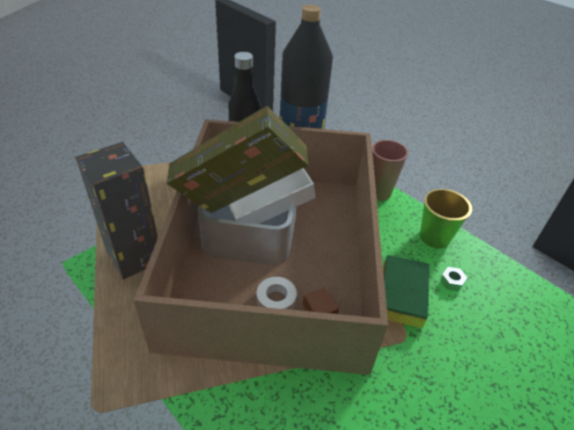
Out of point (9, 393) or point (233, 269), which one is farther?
point (9, 393)

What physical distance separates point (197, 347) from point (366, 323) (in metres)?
0.227

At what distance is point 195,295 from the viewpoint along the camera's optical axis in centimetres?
69.6

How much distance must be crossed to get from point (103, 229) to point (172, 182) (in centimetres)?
12.2

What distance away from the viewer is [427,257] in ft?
2.563

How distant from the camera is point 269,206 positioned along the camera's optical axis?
709 millimetres

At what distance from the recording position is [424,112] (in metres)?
2.735

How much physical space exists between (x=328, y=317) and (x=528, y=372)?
31.3 centimetres

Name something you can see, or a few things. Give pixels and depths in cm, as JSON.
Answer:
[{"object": "sponge", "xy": [407, 290], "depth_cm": 68.9}, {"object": "bottle", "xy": [305, 74], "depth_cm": 76.9}, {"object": "nut", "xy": [454, 275], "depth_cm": 74.6}]

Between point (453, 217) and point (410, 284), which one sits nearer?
point (410, 284)

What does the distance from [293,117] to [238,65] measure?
133 mm

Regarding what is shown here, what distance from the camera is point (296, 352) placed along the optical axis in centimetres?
59.6

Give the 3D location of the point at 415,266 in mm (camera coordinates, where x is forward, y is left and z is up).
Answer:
(724, -200, -80)

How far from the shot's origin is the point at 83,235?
189.7 centimetres

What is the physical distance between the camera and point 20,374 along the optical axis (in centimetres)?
146.0

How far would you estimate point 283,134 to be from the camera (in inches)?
24.11

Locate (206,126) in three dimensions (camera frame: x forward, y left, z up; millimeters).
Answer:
(818, 143, 158)
